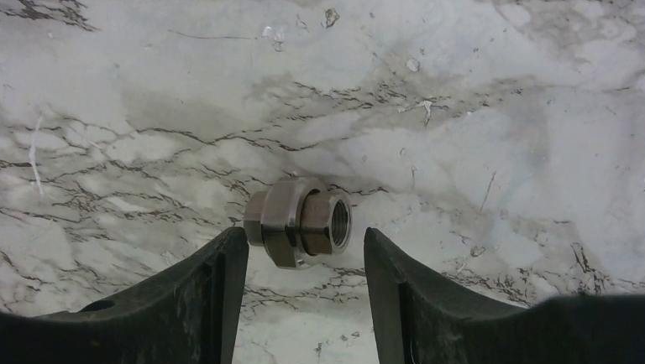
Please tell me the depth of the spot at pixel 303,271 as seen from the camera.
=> 19.6 cm
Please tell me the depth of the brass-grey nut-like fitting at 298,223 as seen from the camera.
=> 14.6 cm
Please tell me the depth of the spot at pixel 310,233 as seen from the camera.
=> 14.7 cm
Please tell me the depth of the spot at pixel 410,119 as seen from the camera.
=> 17.0 cm
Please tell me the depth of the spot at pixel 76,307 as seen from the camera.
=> 20.3 cm
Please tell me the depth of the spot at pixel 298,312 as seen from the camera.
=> 20.4 cm
